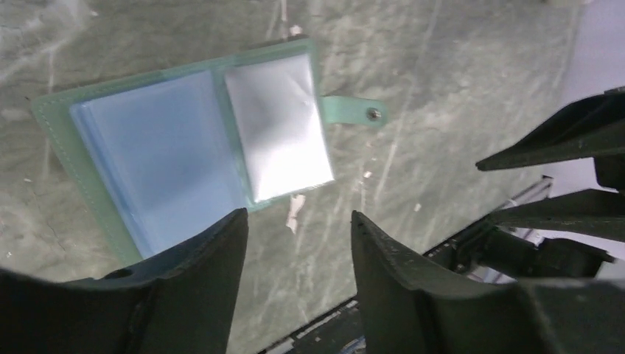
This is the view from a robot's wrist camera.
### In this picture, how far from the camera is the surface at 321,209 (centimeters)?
27.4 centimeters

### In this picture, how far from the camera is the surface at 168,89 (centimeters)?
16.9 centimeters

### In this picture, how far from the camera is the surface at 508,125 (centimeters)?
46.4 centimeters

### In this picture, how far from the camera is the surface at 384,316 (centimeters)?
8.1 centimeters

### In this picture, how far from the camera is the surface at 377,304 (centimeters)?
8.8 centimeters

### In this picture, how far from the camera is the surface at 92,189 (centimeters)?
16.6 centimeters

